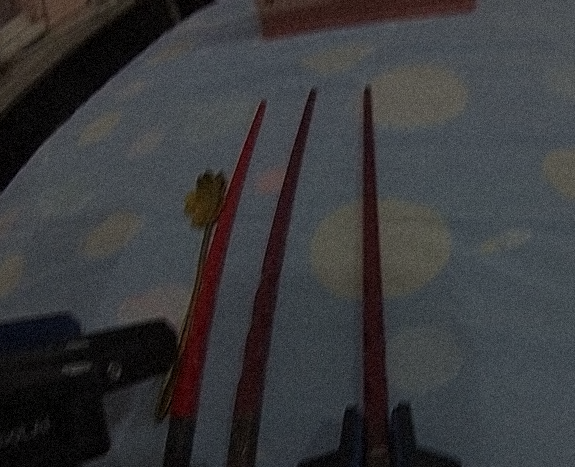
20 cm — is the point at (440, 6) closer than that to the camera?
no

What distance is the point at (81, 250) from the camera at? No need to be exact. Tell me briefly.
Depth: 23 cm.

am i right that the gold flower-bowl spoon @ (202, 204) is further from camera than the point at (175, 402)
yes

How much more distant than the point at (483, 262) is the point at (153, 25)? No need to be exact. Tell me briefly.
53 cm farther.

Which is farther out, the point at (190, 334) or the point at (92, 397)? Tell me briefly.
The point at (190, 334).

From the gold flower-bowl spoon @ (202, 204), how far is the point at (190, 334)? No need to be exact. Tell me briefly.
Estimated: 7 cm.

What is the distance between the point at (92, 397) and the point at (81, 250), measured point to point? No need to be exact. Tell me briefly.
About 16 cm apart.

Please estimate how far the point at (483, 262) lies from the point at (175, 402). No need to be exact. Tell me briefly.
~11 cm

